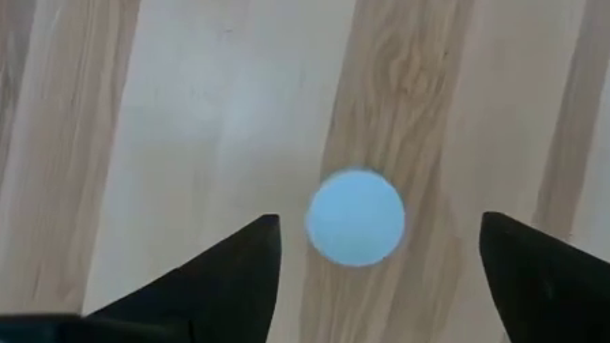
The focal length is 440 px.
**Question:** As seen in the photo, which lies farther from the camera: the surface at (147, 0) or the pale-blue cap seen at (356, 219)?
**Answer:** The surface at (147, 0)

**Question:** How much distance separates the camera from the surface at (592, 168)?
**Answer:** About 17.0 cm

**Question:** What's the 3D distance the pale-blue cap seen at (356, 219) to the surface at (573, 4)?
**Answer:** About 13.0 cm

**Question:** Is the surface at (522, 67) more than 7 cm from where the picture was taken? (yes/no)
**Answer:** Yes

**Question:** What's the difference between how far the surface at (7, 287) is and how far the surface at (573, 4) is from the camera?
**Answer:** About 4.0 cm

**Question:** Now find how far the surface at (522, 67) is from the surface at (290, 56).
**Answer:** About 9.4 cm

